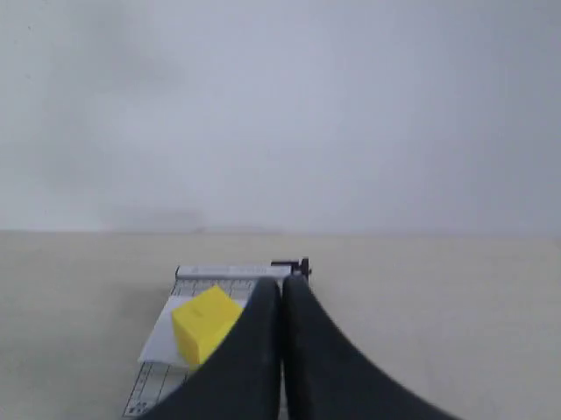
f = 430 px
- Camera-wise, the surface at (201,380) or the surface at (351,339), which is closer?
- the surface at (201,380)
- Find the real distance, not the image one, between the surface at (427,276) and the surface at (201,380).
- 61.8 cm
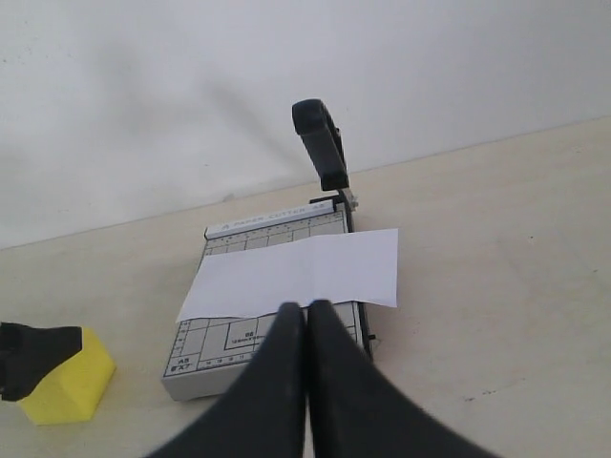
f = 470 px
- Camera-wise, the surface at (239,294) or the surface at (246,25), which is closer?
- the surface at (239,294)
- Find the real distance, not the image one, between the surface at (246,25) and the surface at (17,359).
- 43.1 cm
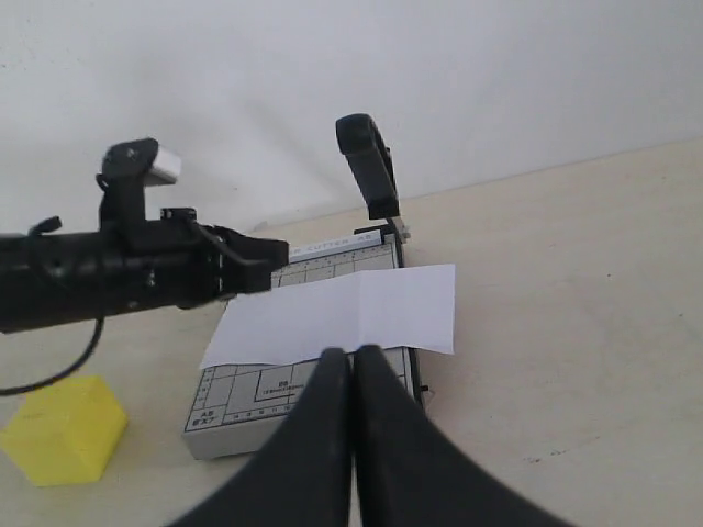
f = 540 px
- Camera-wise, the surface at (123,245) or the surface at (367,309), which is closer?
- the surface at (123,245)
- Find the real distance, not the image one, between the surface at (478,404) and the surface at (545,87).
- 37.5 cm
